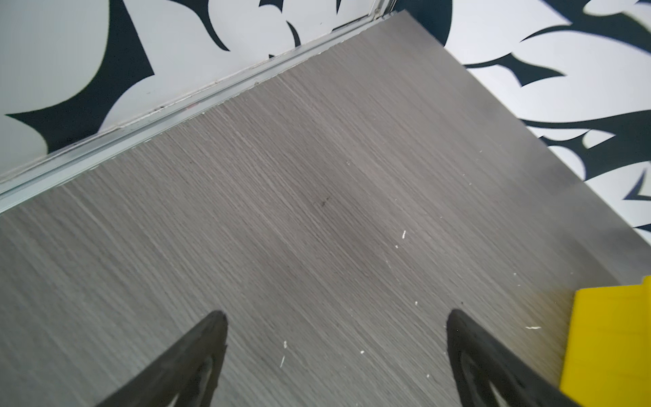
Q: Next: the spot at 386,282 or the spot at 463,119, which is closer to the camera?
A: spot at 386,282
Q: Please report the distance between the lens and the spot at 434,291. Measure in cm. Leave out the unit.
A: 24.8
Q: what is distance of the spot at 122,231 to the camera
Measure in cm. Leave out the unit.
A: 18.7
Q: Need depth of the spot at 569,73 from the camera. Measure in cm. Leave out the unit.
A: 38.7
Q: Distance between the spot at 434,291 and the spot at 386,282 please
Measure in cm. Leave out the unit.
A: 5.8
Q: From this vantage point, how far off is the spot at 250,303 in cm? Leave out the unit.
A: 19.2
